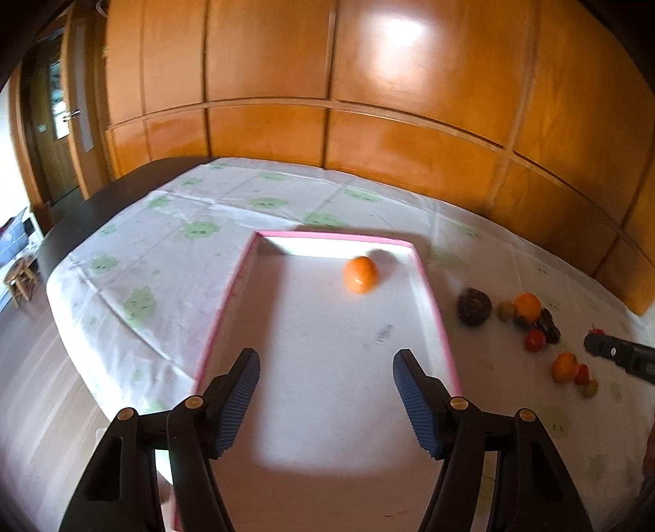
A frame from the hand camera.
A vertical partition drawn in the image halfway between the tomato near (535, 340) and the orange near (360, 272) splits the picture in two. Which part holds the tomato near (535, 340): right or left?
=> right
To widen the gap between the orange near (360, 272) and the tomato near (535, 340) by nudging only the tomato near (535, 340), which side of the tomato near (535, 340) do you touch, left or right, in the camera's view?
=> left
